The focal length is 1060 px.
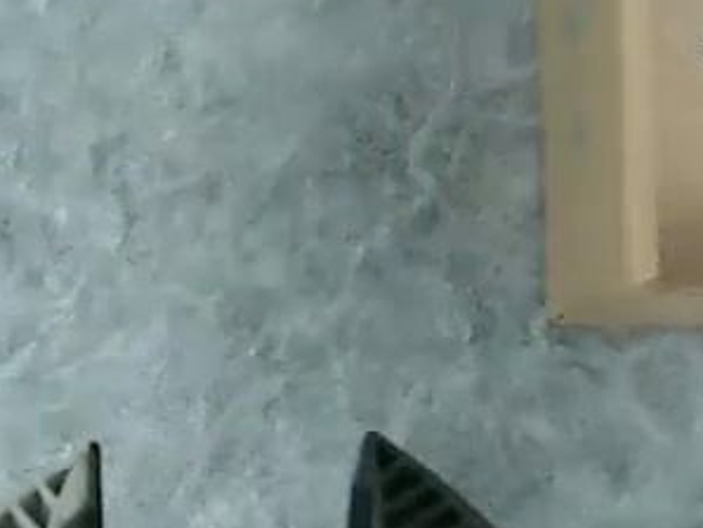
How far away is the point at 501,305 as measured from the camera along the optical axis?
24.0 cm

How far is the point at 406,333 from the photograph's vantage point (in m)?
0.237

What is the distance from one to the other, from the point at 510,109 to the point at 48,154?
0.346 ft

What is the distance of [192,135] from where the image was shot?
0.801 feet

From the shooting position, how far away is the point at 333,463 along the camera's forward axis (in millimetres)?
231

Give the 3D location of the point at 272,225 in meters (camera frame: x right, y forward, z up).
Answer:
(-0.018, 0.240, 0.009)

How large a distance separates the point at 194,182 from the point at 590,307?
0.090 meters

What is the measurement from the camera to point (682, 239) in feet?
0.828

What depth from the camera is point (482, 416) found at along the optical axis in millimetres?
236

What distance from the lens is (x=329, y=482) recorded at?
23.1 centimetres

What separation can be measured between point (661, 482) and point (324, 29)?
0.126 m

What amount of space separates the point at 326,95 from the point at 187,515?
100mm

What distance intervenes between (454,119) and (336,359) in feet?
0.200

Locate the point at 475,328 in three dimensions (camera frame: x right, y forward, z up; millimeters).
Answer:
(27, 239, -14)

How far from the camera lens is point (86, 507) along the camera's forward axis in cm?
11.6

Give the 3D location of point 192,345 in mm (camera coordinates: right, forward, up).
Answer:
(-35, 233, -18)

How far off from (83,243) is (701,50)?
5.88 inches

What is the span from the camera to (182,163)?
242 millimetres
